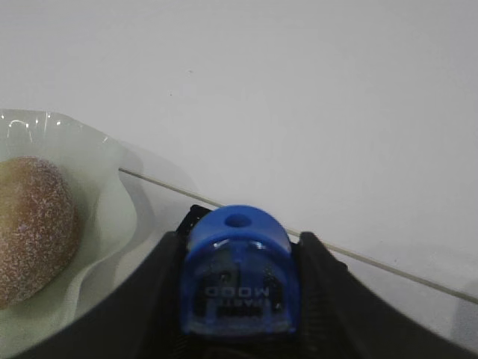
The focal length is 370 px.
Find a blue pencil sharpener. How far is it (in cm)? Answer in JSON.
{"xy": [240, 280], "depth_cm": 10.0}
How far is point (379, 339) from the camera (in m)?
0.06
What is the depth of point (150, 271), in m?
0.09
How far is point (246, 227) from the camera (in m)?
0.10
